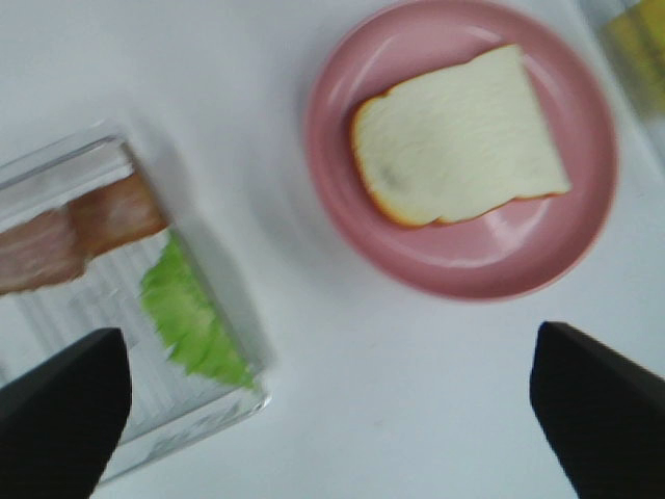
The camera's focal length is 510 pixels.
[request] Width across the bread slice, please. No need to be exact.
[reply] 0.13 metres
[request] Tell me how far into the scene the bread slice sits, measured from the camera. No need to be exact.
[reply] 0.33 metres
